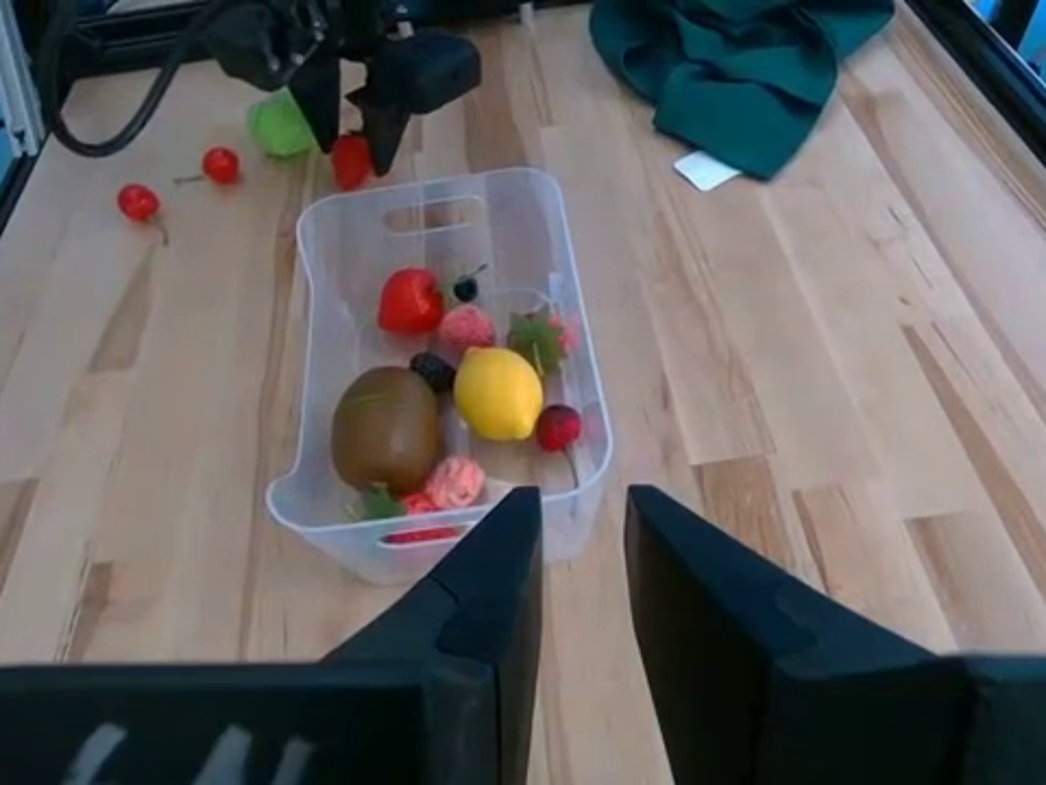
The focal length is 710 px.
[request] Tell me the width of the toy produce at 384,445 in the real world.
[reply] About 5.1 centimeters.
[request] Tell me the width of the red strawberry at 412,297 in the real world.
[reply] About 3.7 centimeters.
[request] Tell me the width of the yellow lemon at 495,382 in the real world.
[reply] About 4.4 centimeters.
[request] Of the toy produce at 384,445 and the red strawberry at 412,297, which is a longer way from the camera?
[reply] The red strawberry.
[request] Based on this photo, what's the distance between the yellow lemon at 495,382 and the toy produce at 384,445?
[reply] About 6.2 centimeters.
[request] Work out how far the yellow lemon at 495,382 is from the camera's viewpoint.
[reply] About 34.5 centimeters.
